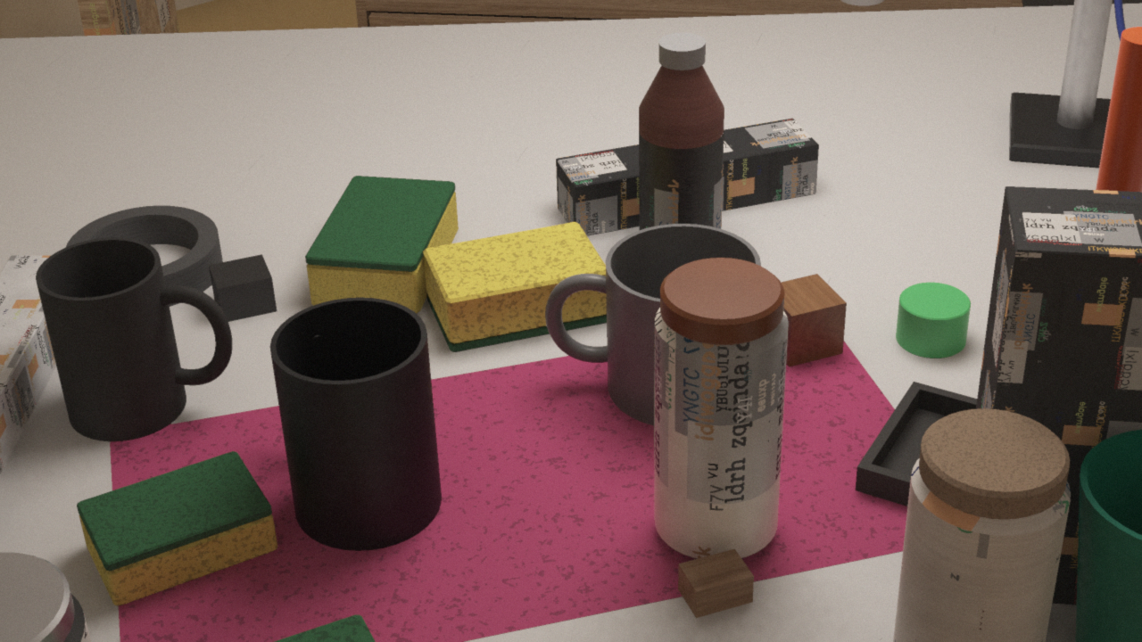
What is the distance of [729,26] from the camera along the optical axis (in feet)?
4.802

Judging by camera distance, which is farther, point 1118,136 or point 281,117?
point 281,117

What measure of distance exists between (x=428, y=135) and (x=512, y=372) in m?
0.339

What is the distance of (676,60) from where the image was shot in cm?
104.8

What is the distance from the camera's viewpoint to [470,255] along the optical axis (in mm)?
1064

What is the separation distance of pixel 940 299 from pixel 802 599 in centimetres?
26.3

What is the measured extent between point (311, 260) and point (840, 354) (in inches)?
13.54

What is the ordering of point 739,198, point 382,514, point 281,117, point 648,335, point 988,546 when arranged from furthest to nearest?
1. point 281,117
2. point 739,198
3. point 648,335
4. point 382,514
5. point 988,546

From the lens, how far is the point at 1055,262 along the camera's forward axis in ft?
2.393

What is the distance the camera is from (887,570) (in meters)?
0.861

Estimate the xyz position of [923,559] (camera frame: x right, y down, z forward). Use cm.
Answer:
(15.6, 10.6, 73.0)

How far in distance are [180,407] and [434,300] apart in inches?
6.92

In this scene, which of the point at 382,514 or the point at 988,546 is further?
the point at 382,514

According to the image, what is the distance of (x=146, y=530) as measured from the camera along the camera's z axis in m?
0.855

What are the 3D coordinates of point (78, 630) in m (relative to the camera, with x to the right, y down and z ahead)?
(-0.217, 0.136, 0.726)

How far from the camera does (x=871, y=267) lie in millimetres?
1115

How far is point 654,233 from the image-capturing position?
0.992 m
